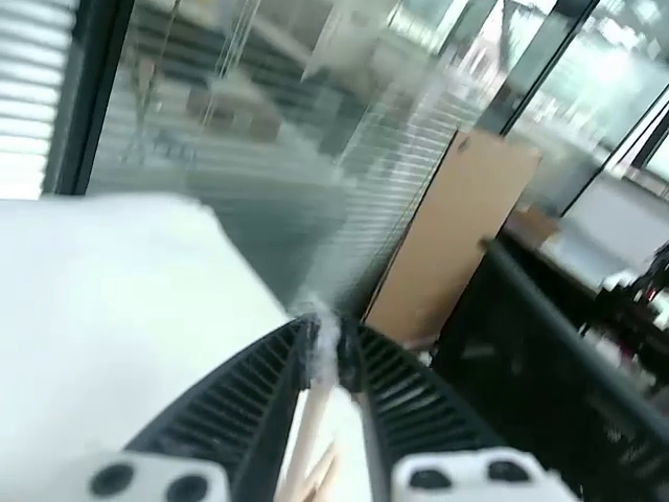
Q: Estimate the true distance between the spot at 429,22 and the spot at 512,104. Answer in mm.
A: The distance is about 459 mm.
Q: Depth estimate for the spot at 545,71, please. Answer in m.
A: The spot at 545,71 sits about 1.270 m away.
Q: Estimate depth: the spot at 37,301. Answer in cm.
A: Roughly 45.7 cm.
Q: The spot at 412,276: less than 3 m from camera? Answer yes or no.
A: yes
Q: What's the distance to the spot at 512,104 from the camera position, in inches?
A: The spot at 512,104 sits about 49.9 in away.
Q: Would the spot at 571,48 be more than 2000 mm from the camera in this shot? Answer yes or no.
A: no
